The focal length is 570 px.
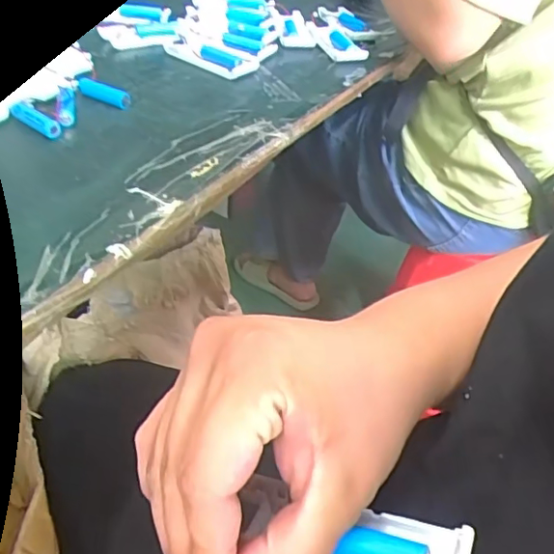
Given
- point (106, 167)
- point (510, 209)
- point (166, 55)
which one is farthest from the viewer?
point (510, 209)

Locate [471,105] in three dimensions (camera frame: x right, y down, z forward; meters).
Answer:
(0.258, -0.228, 0.759)

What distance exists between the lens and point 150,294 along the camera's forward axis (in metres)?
0.601

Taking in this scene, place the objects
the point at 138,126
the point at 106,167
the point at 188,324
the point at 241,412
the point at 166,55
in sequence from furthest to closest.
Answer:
the point at 188,324
the point at 166,55
the point at 138,126
the point at 106,167
the point at 241,412

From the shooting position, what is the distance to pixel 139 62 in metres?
0.609

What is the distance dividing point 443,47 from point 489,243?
0.325m

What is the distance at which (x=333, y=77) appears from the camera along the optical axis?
2.050ft

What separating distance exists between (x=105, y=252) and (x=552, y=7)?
0.541 meters

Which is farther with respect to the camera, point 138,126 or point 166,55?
point 166,55

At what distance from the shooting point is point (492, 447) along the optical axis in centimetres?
23.4

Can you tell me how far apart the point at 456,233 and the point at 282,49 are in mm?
366

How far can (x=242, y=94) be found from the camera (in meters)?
0.561

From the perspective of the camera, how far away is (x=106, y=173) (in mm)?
427

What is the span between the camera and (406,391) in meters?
0.224

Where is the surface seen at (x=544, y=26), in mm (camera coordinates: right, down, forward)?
(291, -272, 621)

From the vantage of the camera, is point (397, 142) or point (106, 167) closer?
point (106, 167)

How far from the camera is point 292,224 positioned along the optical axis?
3.986ft

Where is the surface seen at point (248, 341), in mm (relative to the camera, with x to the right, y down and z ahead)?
(-10, 22, 199)

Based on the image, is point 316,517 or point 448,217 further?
point 448,217

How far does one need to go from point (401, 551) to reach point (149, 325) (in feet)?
1.690

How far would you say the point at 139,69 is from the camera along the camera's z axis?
58.6 cm

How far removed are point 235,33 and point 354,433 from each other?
568 mm

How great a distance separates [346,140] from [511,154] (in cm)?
27.9
